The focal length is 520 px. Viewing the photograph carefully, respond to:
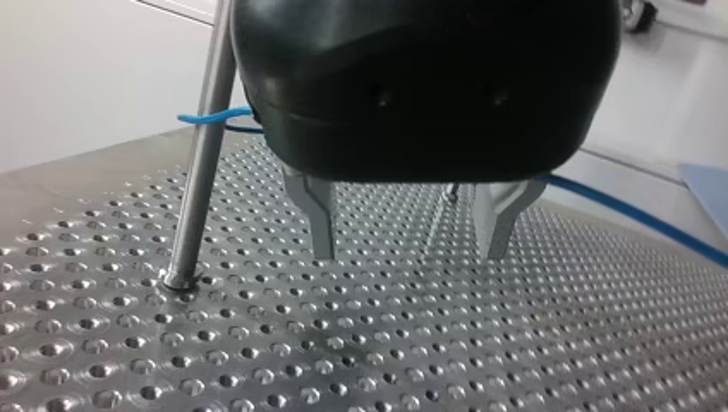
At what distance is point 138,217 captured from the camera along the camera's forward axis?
298mm

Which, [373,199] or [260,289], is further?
[373,199]

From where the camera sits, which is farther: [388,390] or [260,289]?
[260,289]

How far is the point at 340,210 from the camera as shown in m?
0.410

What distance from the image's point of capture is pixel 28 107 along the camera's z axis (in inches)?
50.73

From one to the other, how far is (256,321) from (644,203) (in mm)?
1055

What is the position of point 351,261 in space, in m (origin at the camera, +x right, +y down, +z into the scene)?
(-0.012, 0.025, 0.333)

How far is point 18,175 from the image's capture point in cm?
30.0

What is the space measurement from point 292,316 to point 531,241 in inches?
11.93

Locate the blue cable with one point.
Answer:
[212,117]

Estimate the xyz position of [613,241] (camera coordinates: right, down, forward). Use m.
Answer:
(0.273, 0.021, 0.586)

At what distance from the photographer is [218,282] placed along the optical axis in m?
0.263

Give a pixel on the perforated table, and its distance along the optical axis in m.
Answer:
(361, 344), 0.252 m

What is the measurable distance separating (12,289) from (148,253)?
0.065 metres

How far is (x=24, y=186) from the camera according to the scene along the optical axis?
29.1 cm

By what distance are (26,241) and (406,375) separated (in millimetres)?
187

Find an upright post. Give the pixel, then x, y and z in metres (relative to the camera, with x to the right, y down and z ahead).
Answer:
[201, 181], at (-0.074, -0.018, 0.230)

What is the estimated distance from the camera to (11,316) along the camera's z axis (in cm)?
19.7

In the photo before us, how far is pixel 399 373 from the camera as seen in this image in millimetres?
241

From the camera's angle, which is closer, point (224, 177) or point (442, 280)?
point (442, 280)
